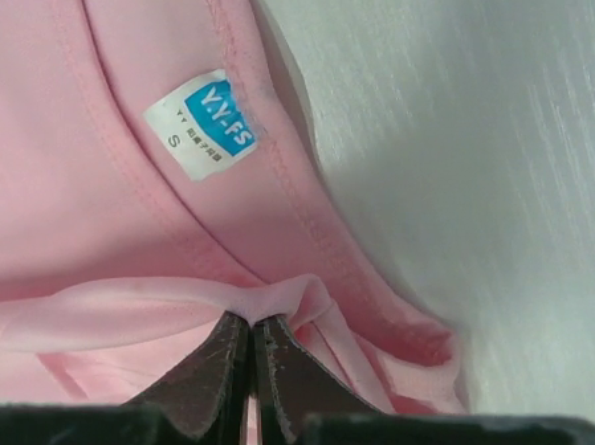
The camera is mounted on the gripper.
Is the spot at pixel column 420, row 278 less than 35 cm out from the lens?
yep
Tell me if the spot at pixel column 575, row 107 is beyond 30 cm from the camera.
nope
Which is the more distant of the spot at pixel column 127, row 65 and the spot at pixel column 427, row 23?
It would be the spot at pixel column 127, row 65.
